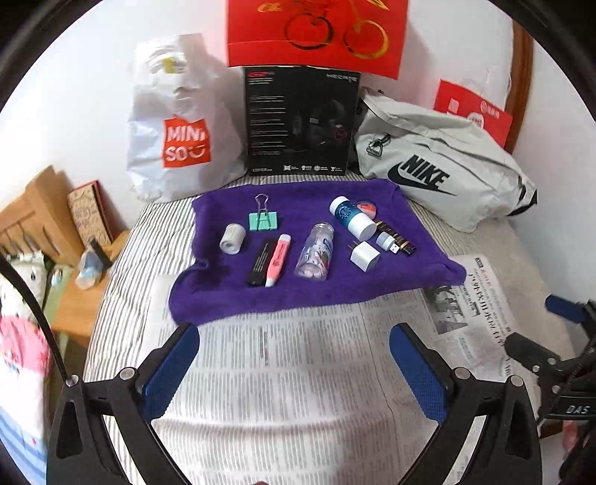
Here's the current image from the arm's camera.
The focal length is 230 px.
Operator: Tell me the distance between the camera and the surface at x=333, y=327. Answer in cm.
Robot: Roughly 25.2 cm.
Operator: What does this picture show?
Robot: Between two black gripper jaws with blue pads, a bed or table covered with striped cloth and newspaper holds a purple towel with small items on it, with bags and boxes behind.
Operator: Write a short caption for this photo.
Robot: Small everyday items laid out on a purple cloth in front of a gripper.
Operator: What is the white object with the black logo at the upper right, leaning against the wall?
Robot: It is a white Nike bag.
